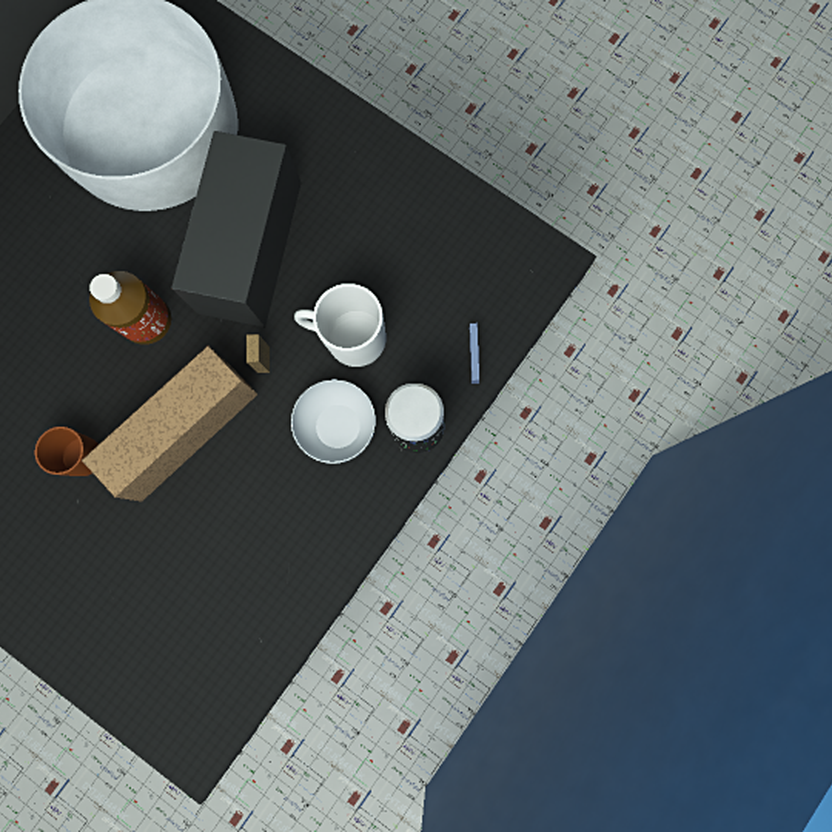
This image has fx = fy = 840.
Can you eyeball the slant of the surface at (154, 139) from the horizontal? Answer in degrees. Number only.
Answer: 0
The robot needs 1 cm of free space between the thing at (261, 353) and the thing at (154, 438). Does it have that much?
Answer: yes
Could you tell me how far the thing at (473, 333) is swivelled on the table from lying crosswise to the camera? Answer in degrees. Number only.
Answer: 88
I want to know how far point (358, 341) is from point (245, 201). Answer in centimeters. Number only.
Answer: 22
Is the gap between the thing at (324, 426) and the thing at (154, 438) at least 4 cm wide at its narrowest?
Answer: yes
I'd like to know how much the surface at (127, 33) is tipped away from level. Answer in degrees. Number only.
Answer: 86
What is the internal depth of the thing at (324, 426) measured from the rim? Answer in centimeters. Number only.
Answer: 4
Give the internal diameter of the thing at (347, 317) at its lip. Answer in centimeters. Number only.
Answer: 7
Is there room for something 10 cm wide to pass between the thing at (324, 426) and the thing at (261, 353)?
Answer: no
